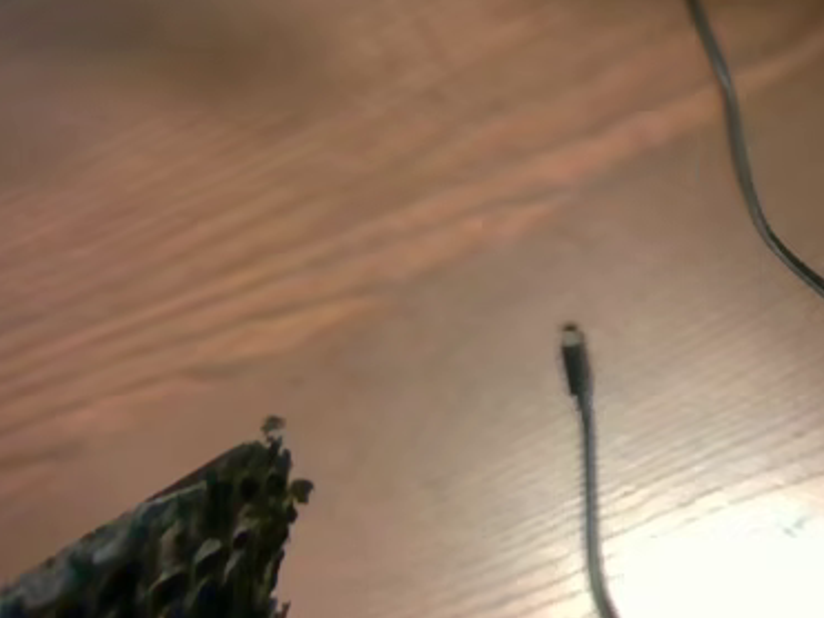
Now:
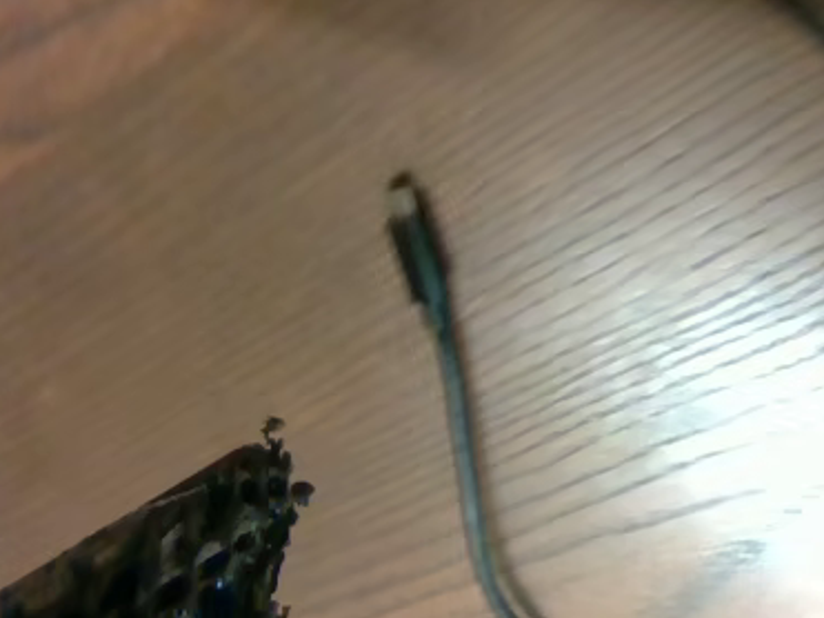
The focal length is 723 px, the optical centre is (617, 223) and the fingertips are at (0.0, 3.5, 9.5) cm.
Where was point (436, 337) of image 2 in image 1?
[579, 419]
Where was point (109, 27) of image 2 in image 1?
[429, 239]
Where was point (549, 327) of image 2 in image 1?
[642, 416]
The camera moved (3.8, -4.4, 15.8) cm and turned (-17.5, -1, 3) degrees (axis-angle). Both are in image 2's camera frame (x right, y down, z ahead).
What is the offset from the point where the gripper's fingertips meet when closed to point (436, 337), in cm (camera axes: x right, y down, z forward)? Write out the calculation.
In image 1: (579, 419)
Lens distortion: small
With the camera's turn undone = (579, 419) rotated by (17.5, 1, -3) degrees = (597, 195)
Disparity in x = 597 - 436 = 161 px
Pixels from centre = 597 - 617 = -20 px
Depth = (focal length * move right - pixels from centre * move ahead) / disparity = (723 * 3.8 - (-20) * 15.8) / 161 = (2747.4 - (-316)) / 161 = 3063.4 / 161 = 19.0 cm
Right of the camera = (x - centre x) * depth / focal length = (436 - 617) * 19.0 / 723 = -4.8 cm
Down from the camera = (y - centre y) * depth / focal length = (337 - 223) * 19.0 / 723 = 3.0 cm
From the fingertips = (right, down, depth) - fingertips = (-4.8, 3.0, 19.0) - (0.0, 3.5, 9.5) = (-4.8, -0.5, 9.5) cm
Between the fingers? no
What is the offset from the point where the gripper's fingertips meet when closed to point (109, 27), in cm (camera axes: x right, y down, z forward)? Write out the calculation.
In image 1: (429, 239)
Lens distortion: small
With the camera's turn undone = (429, 239) rotated by (17.5, 1, -3) degrees = (431, 23)
Disparity in x = 431 - 109 = 322 px
Pixels from centre = 431 - 617 = -186 px
Depth = (focal length * move right - pixels from centre * move ahead) / disparity = (723 * 3.8 - (-186) * 15.8) / 322 = (2747.4 - (-2938.8)) / 322 = 5686.2 / 322 = 17.7 cm
Right of the camera ≈ -12.6 cm
Down from the camera ≈ -4.9 cm
From the fingertips = (right, down, depth) - fingertips = (-12.6, -4.9, 17.7) - (0.0, 3.5, 9.5) = (-12.6, -8.4, 8.2) cm
Between the fingers? no
